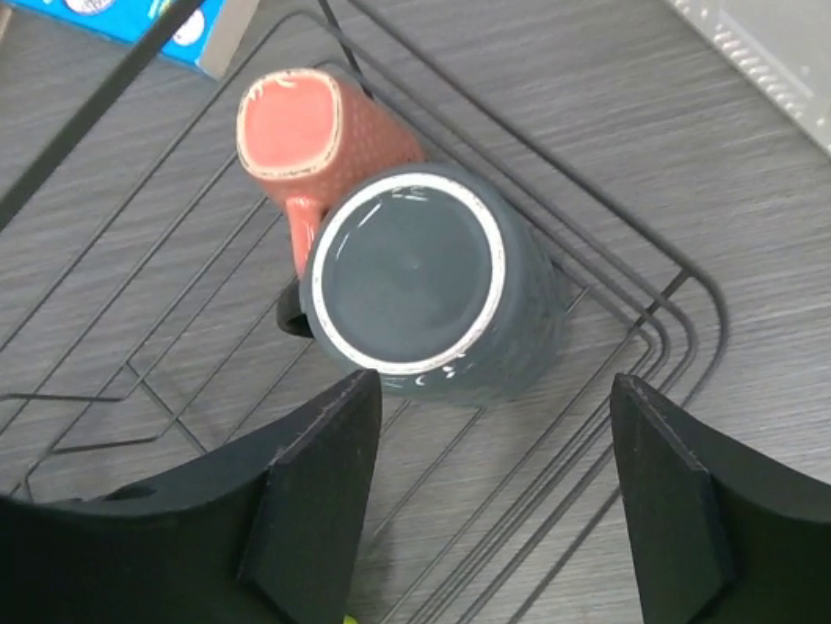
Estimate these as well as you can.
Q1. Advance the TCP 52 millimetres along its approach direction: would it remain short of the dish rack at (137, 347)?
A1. Yes

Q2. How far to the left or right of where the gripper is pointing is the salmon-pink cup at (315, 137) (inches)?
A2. Left by 2.6 inches

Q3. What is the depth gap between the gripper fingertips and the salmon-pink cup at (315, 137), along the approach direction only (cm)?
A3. Around 11.3 centimetres

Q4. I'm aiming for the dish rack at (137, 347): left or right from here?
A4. Left

